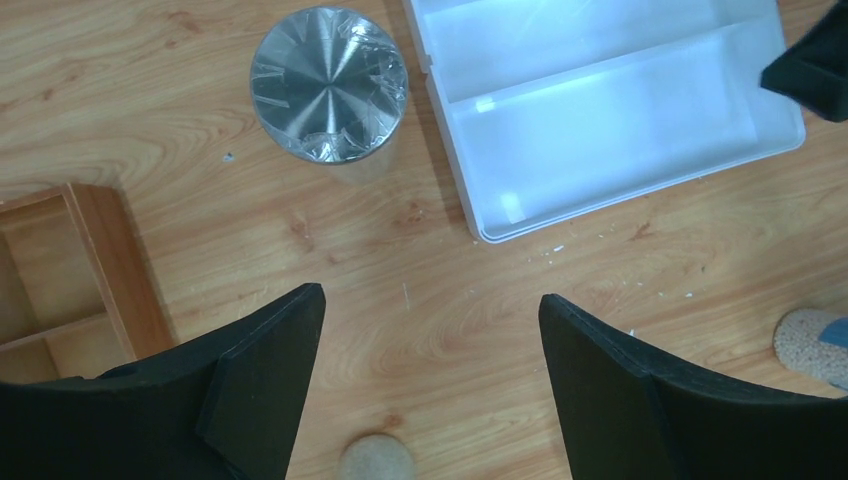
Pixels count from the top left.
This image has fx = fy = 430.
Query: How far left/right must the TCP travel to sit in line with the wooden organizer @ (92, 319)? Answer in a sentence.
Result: It comes to 22.9 cm to the left.
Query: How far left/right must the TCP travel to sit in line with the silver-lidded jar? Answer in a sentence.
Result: It comes to 4.6 cm to the left.
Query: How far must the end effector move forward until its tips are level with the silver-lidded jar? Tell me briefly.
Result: Looks like 9.6 cm.
